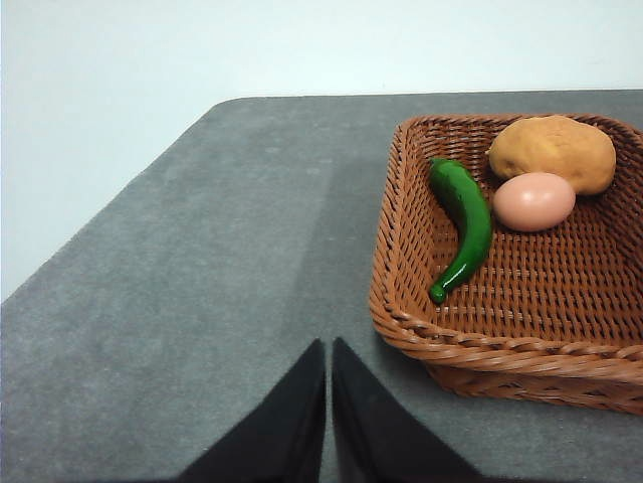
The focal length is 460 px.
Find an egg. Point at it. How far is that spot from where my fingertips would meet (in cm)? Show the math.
Where the fingertips would meet: at (332, 351), depth ≈ 12.3 cm
Egg: at (532, 201), depth ≈ 32.7 cm
Forward = object depth − fingertip depth = 32.7 − 12.3 = 20.4 cm
Right of the fingertips ≈ 14.4 cm
Down from the fingertips ≈ -5.8 cm
Distance = √(forward² + right² + down²) = √(20.4² + 14.4² + (-5.8)²) = 25.6 cm
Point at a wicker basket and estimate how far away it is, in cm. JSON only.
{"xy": [544, 326], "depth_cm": 27.1}
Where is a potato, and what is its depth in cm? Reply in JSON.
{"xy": [564, 146], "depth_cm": 35.2}
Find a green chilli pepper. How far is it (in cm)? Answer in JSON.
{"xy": [458, 193], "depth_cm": 34.9}
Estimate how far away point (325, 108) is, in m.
0.687
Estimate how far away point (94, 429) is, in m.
0.241
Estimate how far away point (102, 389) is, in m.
0.263
